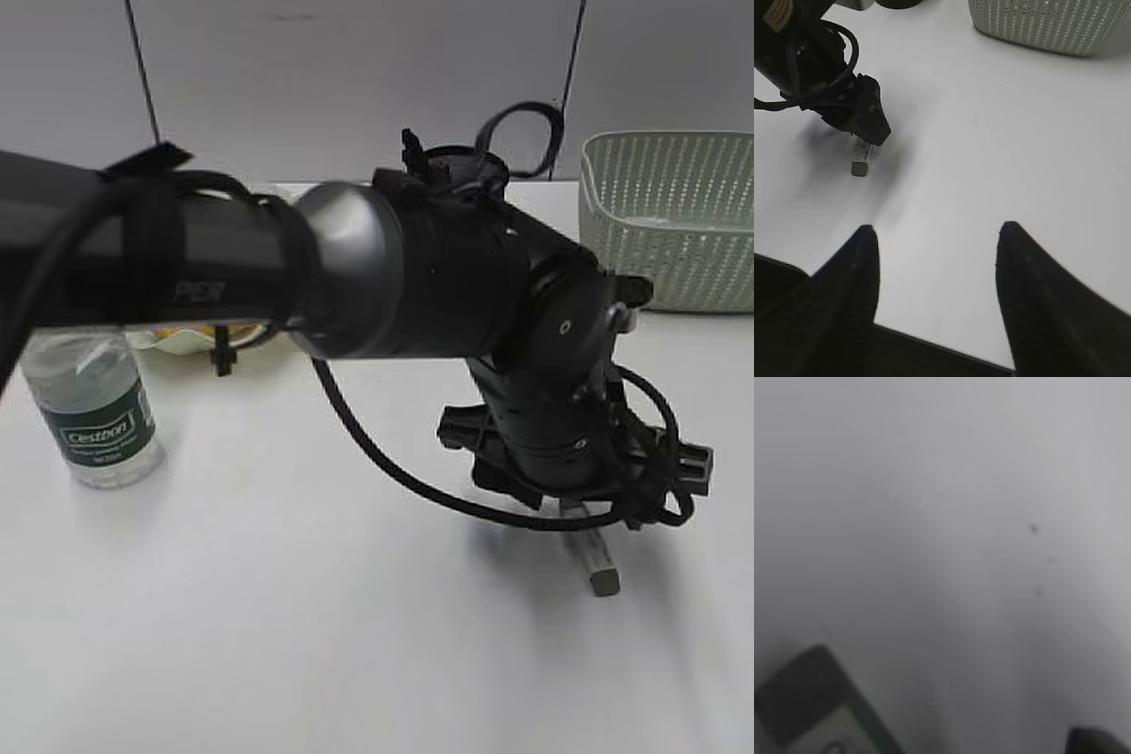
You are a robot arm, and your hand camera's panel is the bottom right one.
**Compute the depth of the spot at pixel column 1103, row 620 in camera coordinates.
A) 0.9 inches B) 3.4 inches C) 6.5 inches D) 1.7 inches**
C

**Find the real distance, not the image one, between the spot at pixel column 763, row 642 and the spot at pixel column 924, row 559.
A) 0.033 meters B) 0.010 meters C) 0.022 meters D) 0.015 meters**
A

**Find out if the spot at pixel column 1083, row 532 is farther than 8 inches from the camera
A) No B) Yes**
A

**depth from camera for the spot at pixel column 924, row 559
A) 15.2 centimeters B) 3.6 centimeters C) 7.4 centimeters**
A

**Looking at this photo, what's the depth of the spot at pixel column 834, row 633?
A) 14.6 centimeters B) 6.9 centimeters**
A

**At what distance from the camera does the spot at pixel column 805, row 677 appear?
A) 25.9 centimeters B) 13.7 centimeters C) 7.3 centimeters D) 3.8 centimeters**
B

